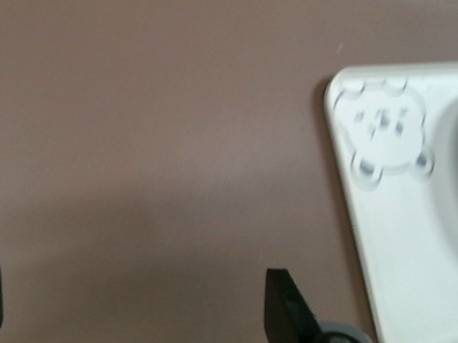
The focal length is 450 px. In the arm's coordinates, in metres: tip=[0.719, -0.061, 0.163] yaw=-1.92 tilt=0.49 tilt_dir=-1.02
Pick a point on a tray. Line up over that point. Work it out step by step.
Tray: at (445, 291)
Where the gripper would land: (75, 276)
Error right in the image ~ 0.342 m
Error up in the image ~ -0.024 m
Image right, in the arm's axes = (cos(yaw), sin(yaw)) = (cos(-1.92), sin(-1.92)) = (-0.342, -0.940)
Image up, in the arm's axes = (-sin(yaw), cos(yaw)) = (0.940, -0.342)
Move = error right * image right + error up * image up = 0.342 * (-0.342, -0.940) + (-0.024) * (0.940, -0.342) = (-0.140, -0.313) m
Target = tip + move = (0.719, -0.061) + (-0.140, -0.313) = (0.579, -0.374) m
Length of the move = sqrt((-0.140)**2 + (-0.313)**2) = 0.343 m
Lined up before the move (within 0.02 m)? 0.343 >= 0.02, so no
